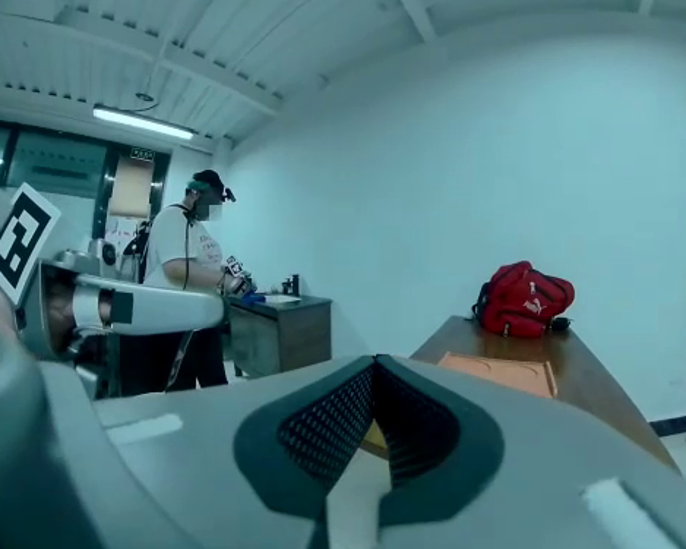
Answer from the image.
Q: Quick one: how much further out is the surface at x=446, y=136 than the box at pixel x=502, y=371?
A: 67 centimeters
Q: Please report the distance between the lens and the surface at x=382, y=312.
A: 139 centimeters
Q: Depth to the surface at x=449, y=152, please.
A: 105 centimeters
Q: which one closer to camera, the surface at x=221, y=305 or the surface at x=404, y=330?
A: the surface at x=221, y=305
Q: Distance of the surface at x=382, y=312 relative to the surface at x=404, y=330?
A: 18 centimeters
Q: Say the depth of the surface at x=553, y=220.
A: 74 centimeters
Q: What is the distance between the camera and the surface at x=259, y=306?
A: 148 centimeters
